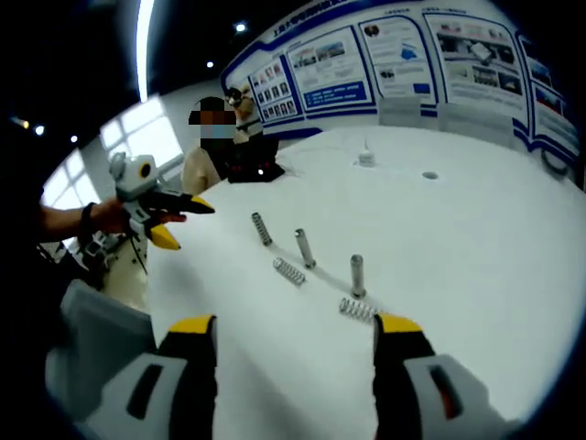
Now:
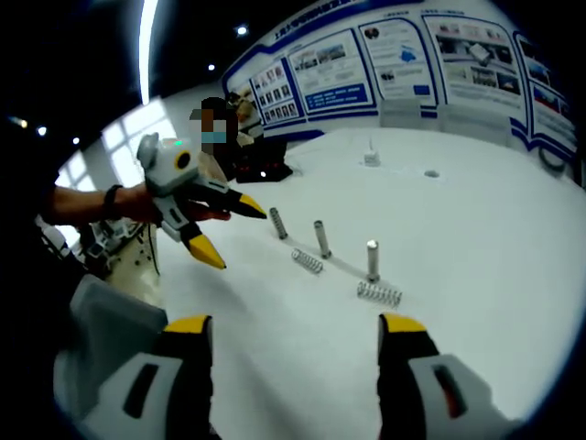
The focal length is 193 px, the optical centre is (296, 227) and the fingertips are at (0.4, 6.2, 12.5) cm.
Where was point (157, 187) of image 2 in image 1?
[126, 194]
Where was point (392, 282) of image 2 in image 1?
[378, 299]
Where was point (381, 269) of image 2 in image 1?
[368, 282]
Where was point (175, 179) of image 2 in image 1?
[139, 186]
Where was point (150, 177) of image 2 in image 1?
[119, 186]
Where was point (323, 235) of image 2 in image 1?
[306, 244]
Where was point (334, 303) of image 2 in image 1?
[315, 319]
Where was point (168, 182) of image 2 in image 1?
[134, 189]
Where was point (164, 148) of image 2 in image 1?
[131, 161]
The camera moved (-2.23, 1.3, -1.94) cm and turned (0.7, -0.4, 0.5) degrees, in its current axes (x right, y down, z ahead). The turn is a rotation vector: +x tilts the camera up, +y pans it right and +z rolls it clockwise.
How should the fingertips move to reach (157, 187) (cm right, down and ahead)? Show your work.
Same point in image 1: (126, 194)
Lens distortion: too large to triangulate
Estimated depth ~ 19.3 cm
Right of the camera ~ -17.4 cm
Down from the camera ~ -5.0 cm
From the fingertips = (right, down, depth) - fingertips = (-17.4, -5.0, 19.3) - (0.4, 6.2, 12.5) = (-17.8, -11.2, 6.8) cm
If I closed now, would that point be between the fingertips? no
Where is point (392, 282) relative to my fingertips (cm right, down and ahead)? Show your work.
Same point in image 1: (378, 299)
Lens distortion: large, but it has little effect on this depth
Corrected for the turn = (378, 299) rotated by (-0.7, 0.4, -0.5) degrees = (381, 301)
Parallax in y = 301 - 282 = 19 px
Pixels from centre = 301 - 227 = 74 px
Depth = (focal length * move down - pixels from centre * move ahead) / parallax = (193 * 1.3 - 74 * (-1.94)) / 19 = (250.9 - (-143.56)) / 19 = 394.46 / 19 = 20.8 cm
Right of the camera ~ 11.8 cm
Down from the camera ~ 6.8 cm
From the fingertips = (right, down, depth) - fingertips = (11.8, 6.8, 20.8) - (0.4, 6.2, 12.5) = (11.4, 0.6, 8.3) cm
If I closed now, would that point be between the fingertips? no
